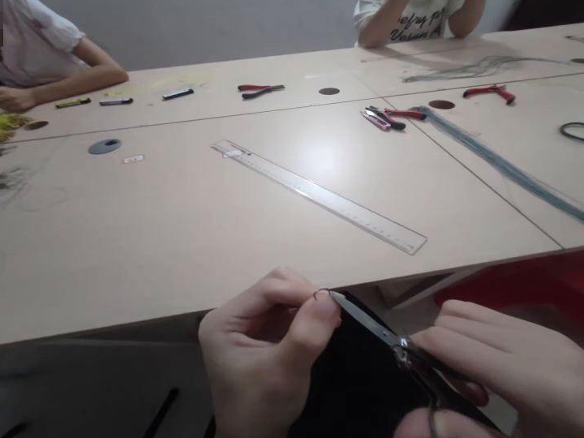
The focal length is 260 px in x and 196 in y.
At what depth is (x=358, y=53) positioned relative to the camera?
0.774 m

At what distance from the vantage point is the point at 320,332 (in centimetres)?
12.0

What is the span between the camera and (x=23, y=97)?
0.628 metres

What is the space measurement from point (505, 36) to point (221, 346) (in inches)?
53.02

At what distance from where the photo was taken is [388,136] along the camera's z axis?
44.8 centimetres

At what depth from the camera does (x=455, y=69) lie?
61.8 centimetres

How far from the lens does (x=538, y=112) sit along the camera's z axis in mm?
461

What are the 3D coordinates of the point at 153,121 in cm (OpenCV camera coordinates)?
(-31.3, -29.2, 54.9)

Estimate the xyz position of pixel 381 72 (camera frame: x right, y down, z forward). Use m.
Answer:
(0.249, -0.545, 0.645)

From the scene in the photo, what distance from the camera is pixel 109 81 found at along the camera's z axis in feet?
2.374

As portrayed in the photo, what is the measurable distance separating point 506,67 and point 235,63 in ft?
2.645

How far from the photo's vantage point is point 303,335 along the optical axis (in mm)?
119

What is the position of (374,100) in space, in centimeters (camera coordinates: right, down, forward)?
(18.9, -35.9, 54.0)

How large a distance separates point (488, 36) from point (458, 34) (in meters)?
0.100

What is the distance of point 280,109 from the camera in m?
0.534
